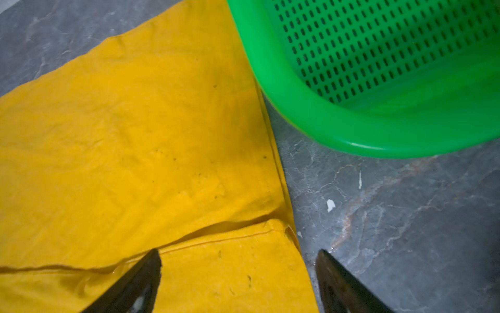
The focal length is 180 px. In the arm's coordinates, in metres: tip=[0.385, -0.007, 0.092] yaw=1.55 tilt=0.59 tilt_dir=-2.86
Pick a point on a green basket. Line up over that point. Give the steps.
Green basket: pixel (379, 74)
Going straight down, the gripper lands at: (259, 220)
Offset right in the image ≈ 0.108 m
Offset up in the image ≈ 0.125 m
Image right, in the arm's axes = (cos(yaw), sin(yaw)) = (cos(1.55), sin(1.55)) = (0.021, 1.000)
Image up, in the arm's axes = (-sin(yaw), cos(yaw)) = (-1.000, 0.021)
Move = offset right × image right + offset up × image up = 0.108 × (0.021, 1.000) + 0.125 × (-1.000, 0.021) = (-0.123, 0.111) m
Target = tip + move = (0.385, -0.007) + (-0.123, 0.111) = (0.262, 0.104) m
Length of the move = √((-0.123)² + 0.111²) = 0.166 m
Already lined up (within 0.02 m)? 0.166 ≥ 0.02, so no
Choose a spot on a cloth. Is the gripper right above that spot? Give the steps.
Cloth: pixel (139, 159)
Going straight down, the gripper lands at: (259, 220)
Offset right in the image ≈ -0.136 m
Offset up in the image ≈ 0.057 m
Image right, in the arm's axes = (cos(yaw), sin(yaw)) = (cos(1.55), sin(1.55)) = (0.021, 1.000)
Image up, in the arm's axes = (-sin(yaw), cos(yaw)) = (-1.000, 0.021)
Move = offset right × image right + offset up × image up = -0.136 × (0.021, 1.000) + 0.057 × (-1.000, 0.021) = (-0.060, -0.135) m
Target = tip + move = (0.385, -0.007) + (-0.060, -0.135) = (0.325, -0.142) m
Length of the move = √((-0.060)² + (-0.135)²) = 0.148 m
Lined up (within 0.02 m)? 0.148 ≥ 0.02, so no
